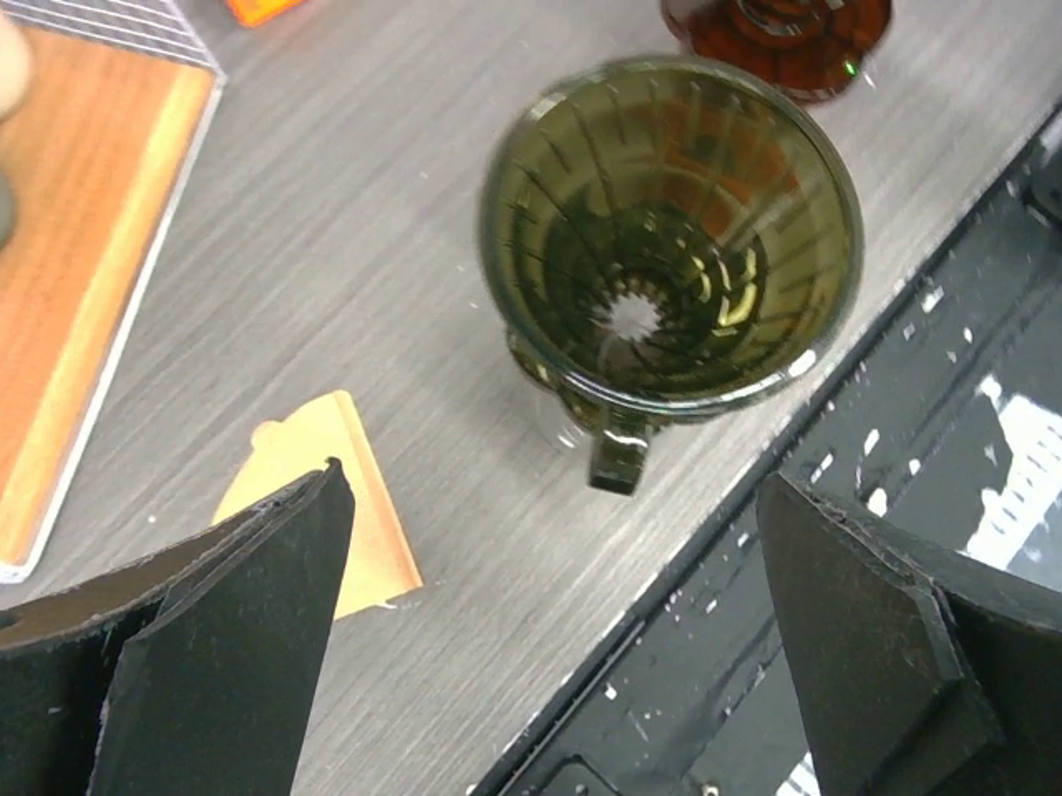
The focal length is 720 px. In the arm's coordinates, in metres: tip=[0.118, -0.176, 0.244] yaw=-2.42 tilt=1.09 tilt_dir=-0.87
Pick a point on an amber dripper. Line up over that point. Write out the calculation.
Amber dripper: at (800, 42)
Going straight down, the gripper lands at: (548, 530)
Gap right in the picture ≈ 0.100 m
Gap up in the picture ≈ 0.191 m
Picture right, in the arm's axes = (cos(yaw), sin(yaw)) = (cos(-2.42), sin(-2.42)) = (-0.751, -0.661)
Picture up, in the arm's axes = (-sin(yaw), cos(yaw)) = (0.661, -0.751)
Move = gap right × picture right + gap up × picture up = 0.100 × (-0.751, -0.661) + 0.191 × (0.661, -0.751) = (0.051, -0.210) m
Target = tip + move = (0.118, -0.176) + (0.051, -0.210) = (0.169, -0.386) m
Length of the move = √(0.051² + (-0.210)²) = 0.216 m
Lined up before the move (within 0.02 m)? 0.216 ≥ 0.02, so no
